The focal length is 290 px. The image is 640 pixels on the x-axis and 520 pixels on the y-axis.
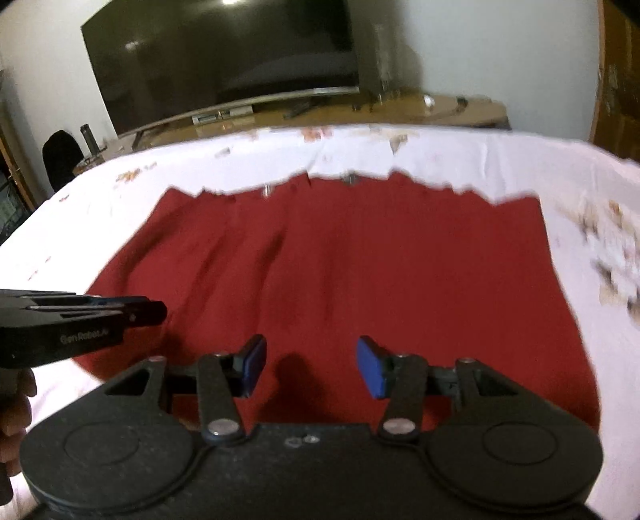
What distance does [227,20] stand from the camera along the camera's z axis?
685mm

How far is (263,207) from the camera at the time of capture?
0.966 feet

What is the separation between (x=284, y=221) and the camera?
266 millimetres

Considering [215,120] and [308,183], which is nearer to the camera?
[308,183]

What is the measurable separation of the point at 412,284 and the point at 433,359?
0.05 m

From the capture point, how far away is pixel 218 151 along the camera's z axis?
19.48 inches

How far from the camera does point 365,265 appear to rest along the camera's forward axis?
0.21m

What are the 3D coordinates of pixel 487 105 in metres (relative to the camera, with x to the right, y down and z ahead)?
(0.605, -0.563, 0.775)

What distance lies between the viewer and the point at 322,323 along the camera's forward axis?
18.8 centimetres

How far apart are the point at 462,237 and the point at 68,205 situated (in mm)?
769

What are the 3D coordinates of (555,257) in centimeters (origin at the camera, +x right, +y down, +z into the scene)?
(22.8, -1.1, 20.9)

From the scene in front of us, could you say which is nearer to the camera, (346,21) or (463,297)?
(463,297)

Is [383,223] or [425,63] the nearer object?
[383,223]

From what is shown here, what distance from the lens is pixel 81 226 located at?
41.3cm

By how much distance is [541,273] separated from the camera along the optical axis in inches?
6.84

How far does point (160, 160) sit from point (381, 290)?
1.813ft

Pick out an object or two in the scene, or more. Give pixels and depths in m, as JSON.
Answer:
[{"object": "red garment", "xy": [360, 260], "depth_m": 0.214}]

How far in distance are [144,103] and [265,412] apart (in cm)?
133.3
